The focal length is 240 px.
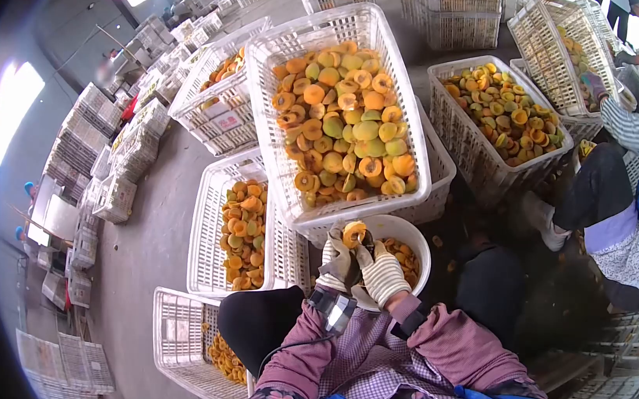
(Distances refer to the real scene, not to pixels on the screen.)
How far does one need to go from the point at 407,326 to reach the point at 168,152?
2.087 metres

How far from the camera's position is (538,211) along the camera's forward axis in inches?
23.05

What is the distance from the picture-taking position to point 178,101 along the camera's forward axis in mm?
721

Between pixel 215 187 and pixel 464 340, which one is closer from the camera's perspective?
pixel 464 340

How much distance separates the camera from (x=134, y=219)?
163.4cm

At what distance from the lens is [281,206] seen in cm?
56.3

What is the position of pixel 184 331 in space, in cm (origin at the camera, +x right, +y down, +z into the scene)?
(-61.3, 56.2, 80.5)

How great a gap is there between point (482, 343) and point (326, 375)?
303mm

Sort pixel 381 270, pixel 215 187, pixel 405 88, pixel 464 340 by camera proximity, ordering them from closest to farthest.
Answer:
pixel 464 340 < pixel 381 270 < pixel 405 88 < pixel 215 187

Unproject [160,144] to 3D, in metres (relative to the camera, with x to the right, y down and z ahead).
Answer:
(-1.546, -0.527, 1.890)

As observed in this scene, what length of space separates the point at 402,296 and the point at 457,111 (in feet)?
1.983

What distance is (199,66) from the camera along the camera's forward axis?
0.835m

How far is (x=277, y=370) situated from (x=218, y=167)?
0.811 metres

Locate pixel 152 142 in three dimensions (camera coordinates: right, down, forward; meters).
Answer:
(-1.619, -0.542, 1.832)

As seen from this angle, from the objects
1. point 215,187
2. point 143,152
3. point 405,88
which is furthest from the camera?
point 143,152

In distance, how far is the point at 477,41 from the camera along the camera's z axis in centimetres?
100.3

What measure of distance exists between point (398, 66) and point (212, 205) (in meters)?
0.830

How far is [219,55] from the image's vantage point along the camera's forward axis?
3.110 feet

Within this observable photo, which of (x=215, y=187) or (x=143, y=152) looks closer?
(x=215, y=187)

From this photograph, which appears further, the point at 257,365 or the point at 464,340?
the point at 257,365

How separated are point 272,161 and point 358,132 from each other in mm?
227

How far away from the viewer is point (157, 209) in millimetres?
1456

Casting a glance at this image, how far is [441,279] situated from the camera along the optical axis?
70.9 centimetres
